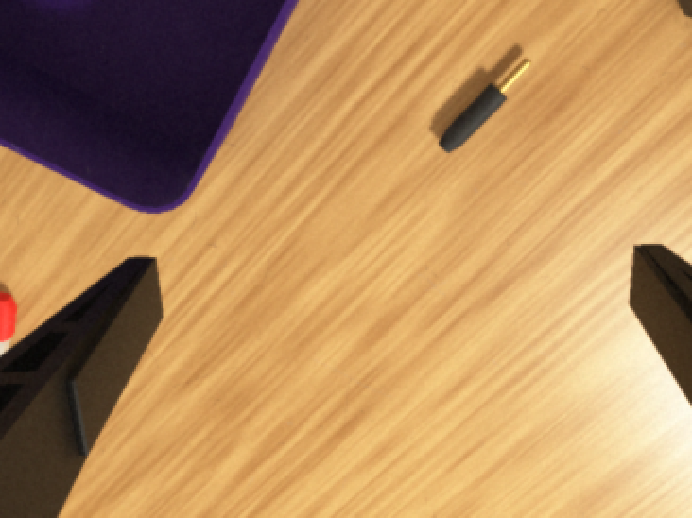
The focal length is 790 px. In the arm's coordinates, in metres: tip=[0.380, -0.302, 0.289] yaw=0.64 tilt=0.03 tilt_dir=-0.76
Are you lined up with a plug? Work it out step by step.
Plug: at (479, 110)
Where the gripper would land: (387, 58)
Error right in the image ≈ 0.038 m
Error up in the image ≈ -0.021 m
Image right, in the arm's axes = (cos(yaw), sin(yaw)) = (cos(0.64), sin(0.64)) = (0.802, 0.597)
Image up, in the arm's axes = (-sin(yaw), cos(yaw)) = (-0.597, 0.802)
Move = error right * image right + error up * image up = 0.038 * (0.802, 0.597) + (-0.021) * (-0.597, 0.802) = (0.043, 0.006) m
Target = tip + move = (0.380, -0.302) + (0.043, 0.006) = (0.423, -0.296) m
Length of the move = sqrt(0.043^2 + 0.006^2) = 0.043 m
Lined up (within 0.02 m)? 0.043 >= 0.02, so no
